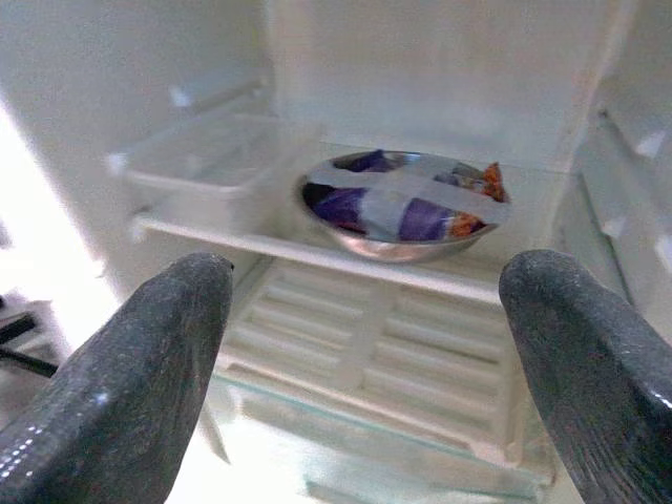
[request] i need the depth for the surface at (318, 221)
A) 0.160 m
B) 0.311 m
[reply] B) 0.311 m
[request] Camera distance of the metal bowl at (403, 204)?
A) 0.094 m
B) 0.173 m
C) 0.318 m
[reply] C) 0.318 m
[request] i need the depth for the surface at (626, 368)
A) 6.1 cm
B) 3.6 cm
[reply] A) 6.1 cm
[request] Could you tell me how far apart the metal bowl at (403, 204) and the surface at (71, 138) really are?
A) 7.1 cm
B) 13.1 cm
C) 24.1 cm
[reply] C) 24.1 cm
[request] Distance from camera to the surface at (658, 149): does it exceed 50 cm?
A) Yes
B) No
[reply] B) No
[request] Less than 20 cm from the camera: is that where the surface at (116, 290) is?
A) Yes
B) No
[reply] B) No
